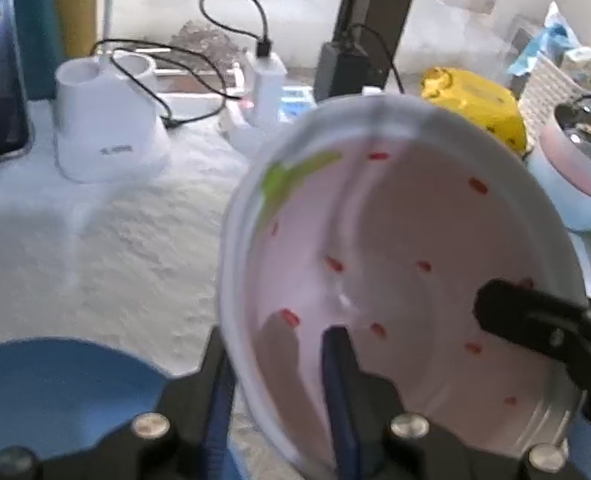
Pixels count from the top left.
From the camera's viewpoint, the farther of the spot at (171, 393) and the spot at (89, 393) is the spot at (89, 393).
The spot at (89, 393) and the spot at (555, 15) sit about 64 cm from each other.
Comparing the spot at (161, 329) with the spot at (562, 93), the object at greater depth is the spot at (562, 93).
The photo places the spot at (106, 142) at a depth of 37 cm.
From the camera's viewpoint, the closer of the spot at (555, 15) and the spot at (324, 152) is the spot at (324, 152).
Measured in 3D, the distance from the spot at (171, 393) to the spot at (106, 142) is 34 cm.
